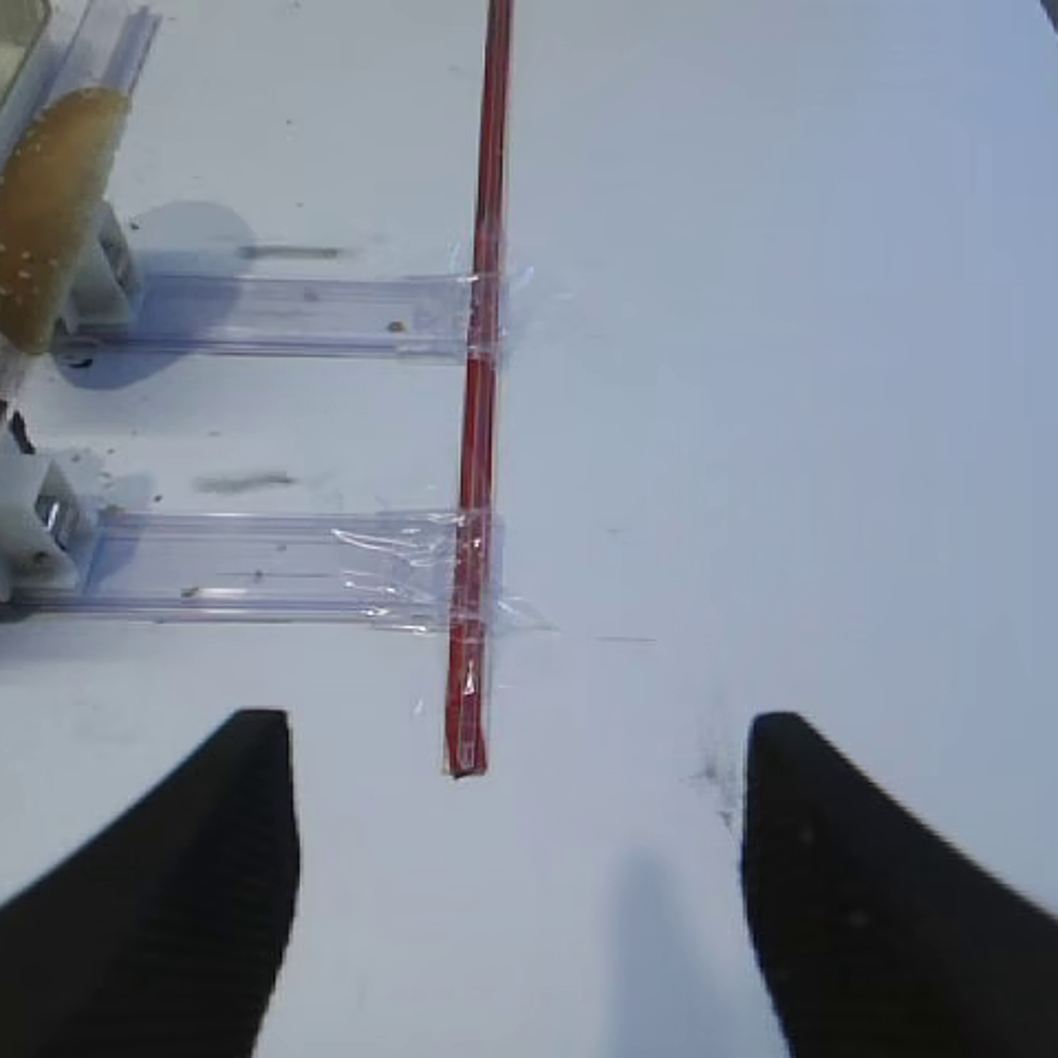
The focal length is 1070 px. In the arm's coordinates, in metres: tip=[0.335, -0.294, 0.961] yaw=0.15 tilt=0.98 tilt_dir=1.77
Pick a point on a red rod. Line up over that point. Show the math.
Red rod: at (488, 232)
Going straight down, the gripper lands at: (556, 1038)
Error right in the picture ≈ -0.023 m
Error up in the picture ≈ 0.290 m
Picture right, in the arm's axes = (cos(yaw), sin(yaw)) = (cos(0.15), sin(0.15)) = (0.989, 0.149)
Picture up, in the arm's axes = (-sin(yaw), cos(yaw)) = (-0.149, 0.989)
Move = error right · picture right + error up · picture up = -0.023 · (0.989, 0.149) + 0.290 · (-0.149, 0.989) = (-0.066, 0.283) m
Target = tip + move = (0.335, -0.294) + (-0.066, 0.283) = (0.269, -0.011) m
Distance to move = √((-0.066)² + 0.283²) = 0.291 m
Already lined up (within 0.02 m)? 0.291 ≥ 0.02, so no
